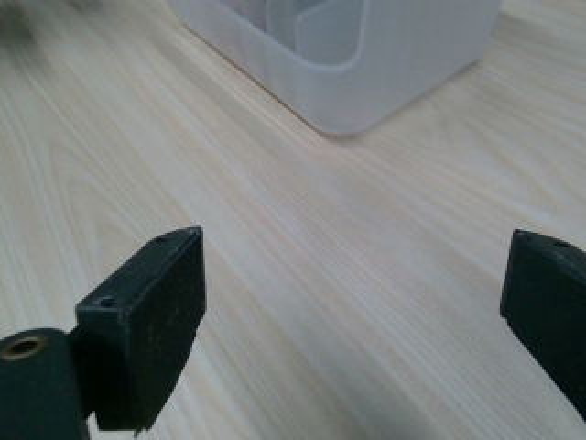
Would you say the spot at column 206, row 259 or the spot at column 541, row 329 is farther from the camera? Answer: I'd go with the spot at column 206, row 259.
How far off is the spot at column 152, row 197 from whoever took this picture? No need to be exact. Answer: Maybe 214 millimetres.
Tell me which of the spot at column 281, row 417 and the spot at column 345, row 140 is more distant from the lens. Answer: That's the spot at column 345, row 140.
